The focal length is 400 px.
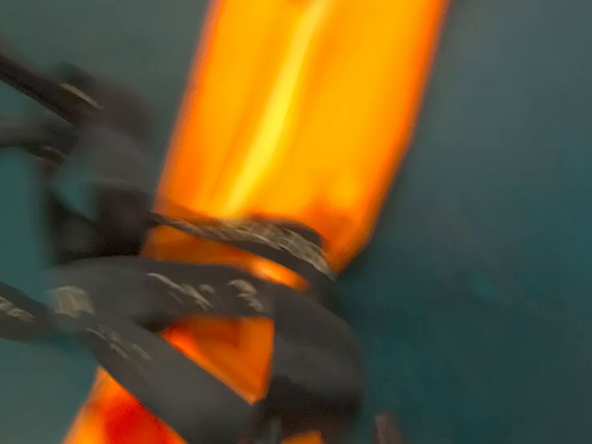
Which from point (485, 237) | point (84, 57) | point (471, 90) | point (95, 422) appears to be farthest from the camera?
point (84, 57)

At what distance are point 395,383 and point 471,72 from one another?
0.682 feet

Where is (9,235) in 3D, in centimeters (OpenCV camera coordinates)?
(-18.7, 0.8, 27.4)

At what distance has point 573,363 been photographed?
205 mm

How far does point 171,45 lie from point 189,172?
14.9 cm

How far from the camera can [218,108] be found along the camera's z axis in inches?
9.31

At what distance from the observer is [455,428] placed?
20.1 cm

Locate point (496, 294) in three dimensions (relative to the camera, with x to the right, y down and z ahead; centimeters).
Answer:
(11.4, 3.8, 22.3)

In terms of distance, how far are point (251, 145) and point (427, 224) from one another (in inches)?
4.52

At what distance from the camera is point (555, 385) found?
202 mm

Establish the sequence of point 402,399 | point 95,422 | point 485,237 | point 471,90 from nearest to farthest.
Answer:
point 95,422 → point 402,399 → point 485,237 → point 471,90

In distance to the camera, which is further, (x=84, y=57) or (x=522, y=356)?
(x=84, y=57)

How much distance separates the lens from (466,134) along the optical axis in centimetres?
26.4

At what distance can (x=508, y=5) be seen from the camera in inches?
11.97

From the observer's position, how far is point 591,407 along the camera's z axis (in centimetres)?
19.7

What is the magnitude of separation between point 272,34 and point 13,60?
0.448ft

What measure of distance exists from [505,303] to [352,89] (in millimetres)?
139

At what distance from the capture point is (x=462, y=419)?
7.95 inches

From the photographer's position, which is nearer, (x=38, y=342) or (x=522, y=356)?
(x=522, y=356)

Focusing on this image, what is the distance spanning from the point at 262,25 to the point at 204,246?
13.9 centimetres

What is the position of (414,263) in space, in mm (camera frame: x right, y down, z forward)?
(71, 22, 235)

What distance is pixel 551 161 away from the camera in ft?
0.82

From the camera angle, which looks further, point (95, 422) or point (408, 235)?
point (408, 235)
